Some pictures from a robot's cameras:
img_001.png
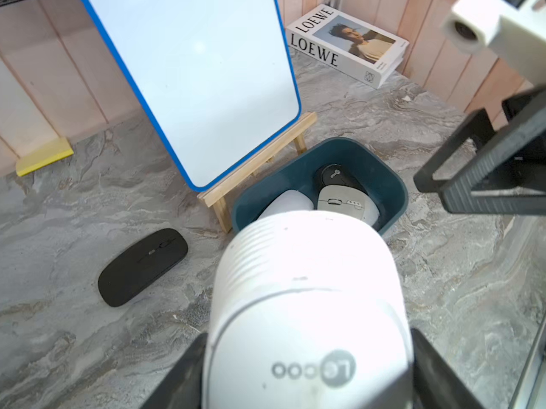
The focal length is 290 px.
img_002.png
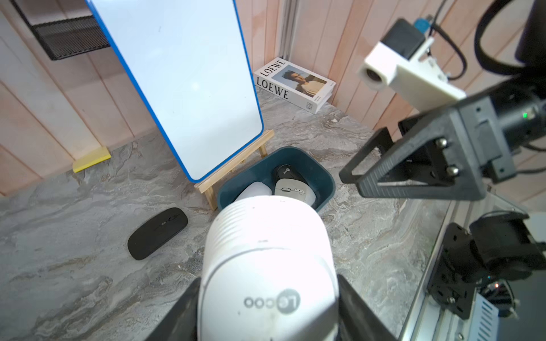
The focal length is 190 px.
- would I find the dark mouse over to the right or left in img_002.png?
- Left.
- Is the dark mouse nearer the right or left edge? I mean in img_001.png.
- Left.
